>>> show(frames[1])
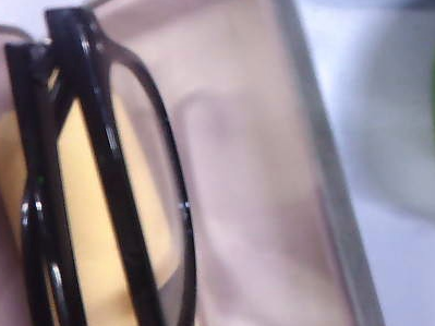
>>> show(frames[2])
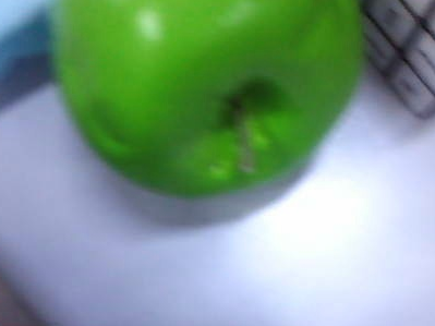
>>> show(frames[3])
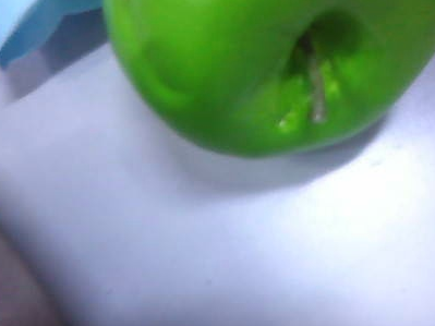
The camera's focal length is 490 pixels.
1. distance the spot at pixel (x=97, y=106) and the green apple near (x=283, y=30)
~9.0 centimetres
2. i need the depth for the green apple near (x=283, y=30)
~9.1 centimetres
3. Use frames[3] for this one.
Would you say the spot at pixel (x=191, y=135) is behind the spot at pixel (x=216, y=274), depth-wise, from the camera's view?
No
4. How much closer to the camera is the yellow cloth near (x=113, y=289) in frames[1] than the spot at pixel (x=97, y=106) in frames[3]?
3.8 centimetres
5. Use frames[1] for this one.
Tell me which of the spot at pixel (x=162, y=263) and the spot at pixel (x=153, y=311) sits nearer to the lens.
The spot at pixel (x=153, y=311)
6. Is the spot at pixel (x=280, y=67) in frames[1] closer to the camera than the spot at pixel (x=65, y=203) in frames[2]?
Yes
